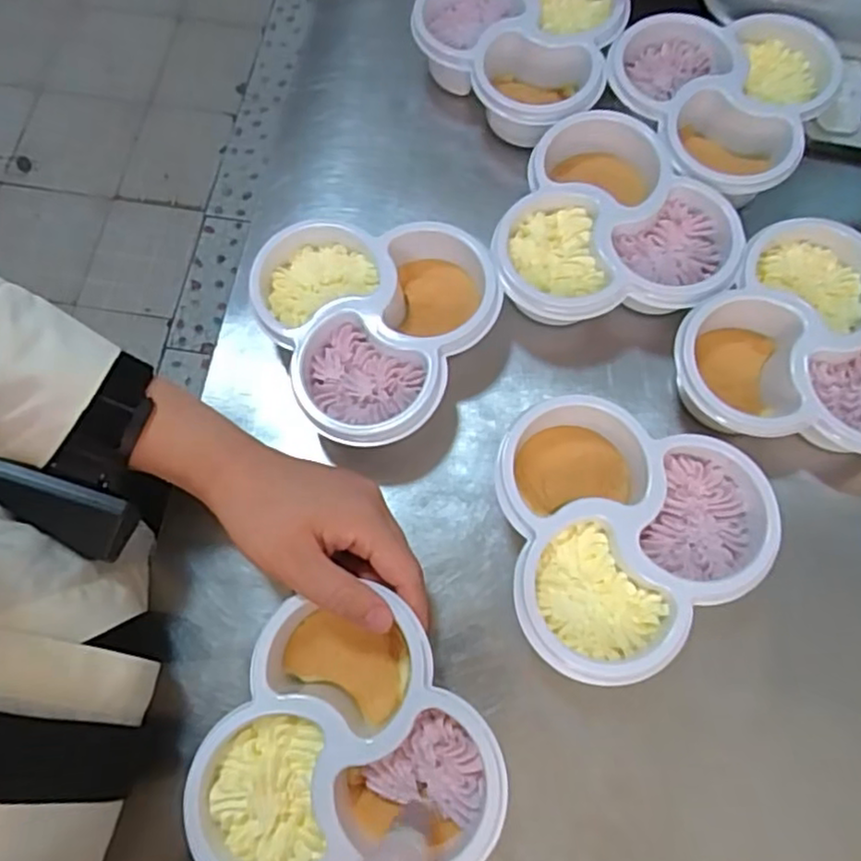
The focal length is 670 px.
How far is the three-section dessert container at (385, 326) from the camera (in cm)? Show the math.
Edges: (248, 298), (503, 298)
True size ≈ 15.1 cm
Size in the image = 503 - 248 = 255 px
Distance from the camera = focal length × true size / size in the image = 670 × 15.1 / 255 = 39.7 cm
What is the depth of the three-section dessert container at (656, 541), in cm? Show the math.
Edges: (596, 396), (598, 686)
True size ≈ 15.5 cm
Size in the image = √((598 - 596)² + (686 - 396)²) = 290 px
Distance from the camera = focal length × true size / size in the image = 670 × 15.5 / 290 = 35.8 cm
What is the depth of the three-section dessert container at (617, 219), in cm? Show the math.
Edges: (492, 238), (745, 236)
True size ≈ 15.7 cm
Size in the image = √((745 - 492)² + (238 - 236)²) = 253 px
Distance from the camera = focal length × true size / size in the image = 670 × 15.7 / 253 = 41.6 cm
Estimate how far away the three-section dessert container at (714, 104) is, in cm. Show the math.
Edges: (607, 81), (839, 81)
True size ≈ 15.2 cm
Size in the image = 839 - 607 = 232 px
Distance from the camera = focal length × true size / size in the image = 670 × 15.2 / 232 = 43.9 cm
